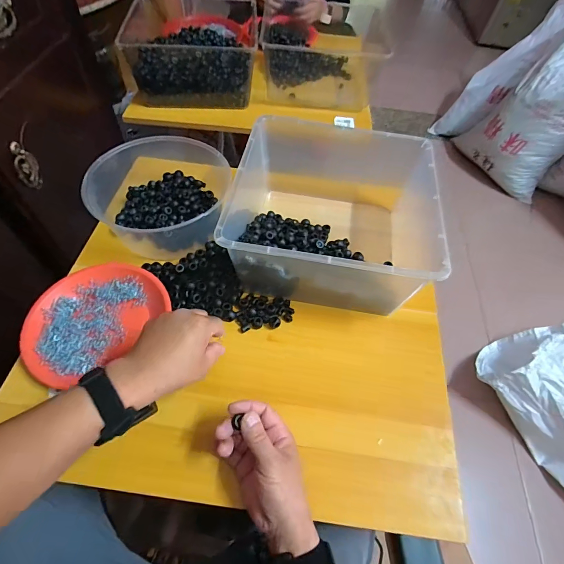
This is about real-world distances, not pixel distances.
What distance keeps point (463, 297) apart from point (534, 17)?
172.3 cm

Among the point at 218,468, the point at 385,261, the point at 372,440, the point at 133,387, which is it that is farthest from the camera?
the point at 385,261

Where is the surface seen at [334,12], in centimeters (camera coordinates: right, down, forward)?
(16.7, -86.0, 110.9)

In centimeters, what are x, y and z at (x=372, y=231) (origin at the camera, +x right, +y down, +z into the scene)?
(16.9, -9.4, 64.9)

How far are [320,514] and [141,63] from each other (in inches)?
38.34

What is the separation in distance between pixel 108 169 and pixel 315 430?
1.812 feet

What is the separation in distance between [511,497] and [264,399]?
2.398 feet

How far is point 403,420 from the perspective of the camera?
49.3 centimetres

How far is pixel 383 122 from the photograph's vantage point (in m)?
1.657

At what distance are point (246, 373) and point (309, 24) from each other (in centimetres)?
102.2

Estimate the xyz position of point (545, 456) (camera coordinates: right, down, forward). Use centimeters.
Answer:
(63.5, 42.0, 83.8)

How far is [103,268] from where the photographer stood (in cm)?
54.7

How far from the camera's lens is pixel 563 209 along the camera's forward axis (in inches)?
50.99

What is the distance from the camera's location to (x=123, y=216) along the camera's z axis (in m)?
0.610

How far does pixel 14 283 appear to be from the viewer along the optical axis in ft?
2.626

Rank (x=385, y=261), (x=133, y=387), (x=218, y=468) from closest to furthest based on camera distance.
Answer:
(x=133, y=387)
(x=218, y=468)
(x=385, y=261)

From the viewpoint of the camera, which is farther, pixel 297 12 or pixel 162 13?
pixel 162 13

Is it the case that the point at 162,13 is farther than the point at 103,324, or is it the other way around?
the point at 162,13

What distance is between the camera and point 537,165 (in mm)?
1265

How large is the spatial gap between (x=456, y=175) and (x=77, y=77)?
147.5 cm

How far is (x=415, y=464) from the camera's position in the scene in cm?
46.7

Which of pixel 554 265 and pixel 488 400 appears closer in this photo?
pixel 488 400

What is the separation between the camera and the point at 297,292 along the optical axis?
0.577 m
